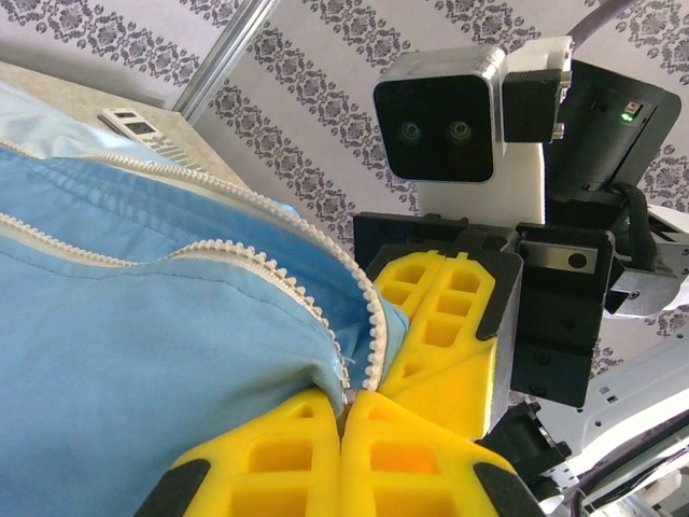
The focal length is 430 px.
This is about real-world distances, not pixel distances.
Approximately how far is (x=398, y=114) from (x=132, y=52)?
0.706m

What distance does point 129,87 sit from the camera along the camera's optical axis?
734 mm

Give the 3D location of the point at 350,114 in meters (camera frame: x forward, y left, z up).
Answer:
(0.764, -0.023, 0.266)

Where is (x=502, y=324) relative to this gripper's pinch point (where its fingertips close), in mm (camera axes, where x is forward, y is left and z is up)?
(31, -48, 16)

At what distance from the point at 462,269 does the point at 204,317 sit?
0.088 m

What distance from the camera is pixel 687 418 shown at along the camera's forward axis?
2.156ft

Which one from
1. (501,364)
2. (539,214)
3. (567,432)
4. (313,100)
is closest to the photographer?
(501,364)

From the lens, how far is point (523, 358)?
170 mm

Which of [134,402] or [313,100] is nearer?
[134,402]

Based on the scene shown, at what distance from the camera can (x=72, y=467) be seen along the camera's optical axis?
85mm

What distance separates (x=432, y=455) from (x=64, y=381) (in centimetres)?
7.8

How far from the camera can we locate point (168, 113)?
0.781 m

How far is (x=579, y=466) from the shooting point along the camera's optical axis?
387mm

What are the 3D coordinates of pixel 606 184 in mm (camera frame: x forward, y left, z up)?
(220, -141, 40)

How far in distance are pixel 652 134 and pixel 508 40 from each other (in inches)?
21.09

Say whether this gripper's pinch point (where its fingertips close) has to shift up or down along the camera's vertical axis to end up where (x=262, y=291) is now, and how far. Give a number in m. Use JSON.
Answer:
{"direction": "up", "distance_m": 0.028}

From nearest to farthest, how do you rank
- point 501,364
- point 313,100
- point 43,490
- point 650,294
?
1. point 43,490
2. point 501,364
3. point 650,294
4. point 313,100

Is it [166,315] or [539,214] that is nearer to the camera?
[166,315]

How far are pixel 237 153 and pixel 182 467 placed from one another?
845mm

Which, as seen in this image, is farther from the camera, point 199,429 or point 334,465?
point 199,429

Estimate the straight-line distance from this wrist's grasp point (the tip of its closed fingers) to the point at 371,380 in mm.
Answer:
18

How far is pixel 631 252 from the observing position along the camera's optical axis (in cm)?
23.1

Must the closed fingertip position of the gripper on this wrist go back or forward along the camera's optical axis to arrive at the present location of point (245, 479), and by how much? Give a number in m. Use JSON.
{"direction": "back", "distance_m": 0.034}

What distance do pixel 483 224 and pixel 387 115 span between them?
2.53 inches

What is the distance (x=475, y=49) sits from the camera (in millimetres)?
145

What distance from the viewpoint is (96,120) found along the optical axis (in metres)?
0.570

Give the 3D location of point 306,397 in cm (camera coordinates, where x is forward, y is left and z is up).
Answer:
(8.8, 0.6, -2.8)
